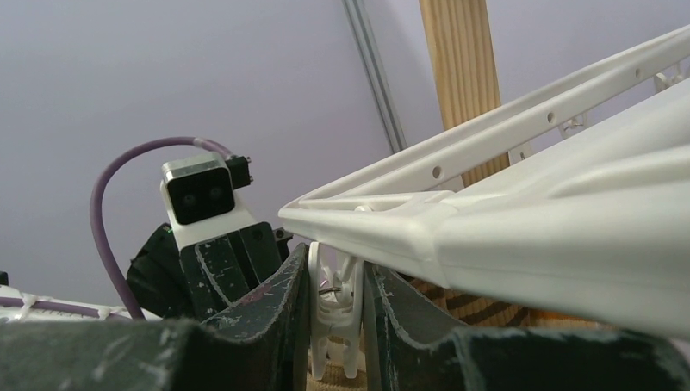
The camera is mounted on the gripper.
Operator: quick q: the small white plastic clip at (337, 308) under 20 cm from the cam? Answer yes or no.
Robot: yes
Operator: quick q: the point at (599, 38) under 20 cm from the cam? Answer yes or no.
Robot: no
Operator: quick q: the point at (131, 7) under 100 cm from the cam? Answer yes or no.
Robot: yes
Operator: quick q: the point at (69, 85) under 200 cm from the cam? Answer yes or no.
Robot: yes
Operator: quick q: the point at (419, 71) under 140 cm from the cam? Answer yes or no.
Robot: yes
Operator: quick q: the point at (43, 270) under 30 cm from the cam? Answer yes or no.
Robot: no
